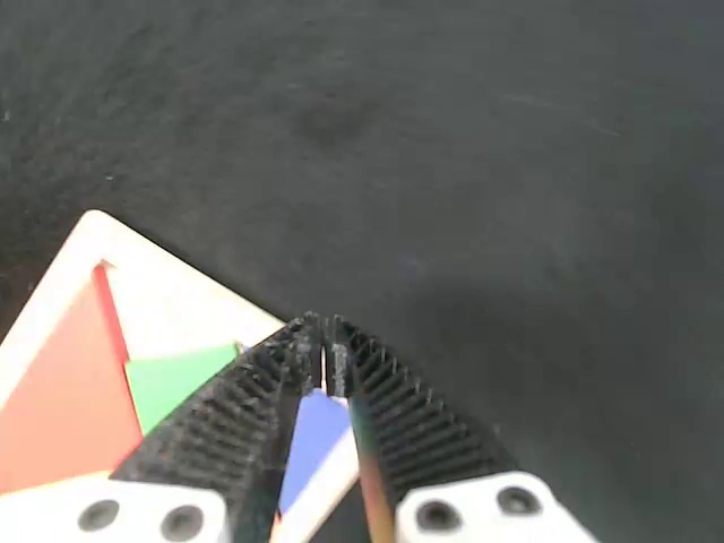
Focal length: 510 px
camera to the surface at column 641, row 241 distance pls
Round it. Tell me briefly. The distance from the camera to the surface at column 641, row 241 is 19 cm.
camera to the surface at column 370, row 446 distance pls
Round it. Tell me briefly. The distance from the camera to the surface at column 370, row 446 is 9 cm.
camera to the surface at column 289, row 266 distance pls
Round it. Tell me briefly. The distance from the camera to the surface at column 289, row 266 is 18 cm.
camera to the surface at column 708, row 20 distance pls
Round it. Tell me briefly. The distance from the camera to the surface at column 708, row 20 is 18 cm.
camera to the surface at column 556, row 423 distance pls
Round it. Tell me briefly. The distance from the camera to the surface at column 556, row 423 is 20 cm.
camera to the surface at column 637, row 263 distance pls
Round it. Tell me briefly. The distance from the camera to the surface at column 637, row 263 is 19 cm.
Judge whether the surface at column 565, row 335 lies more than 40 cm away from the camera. No
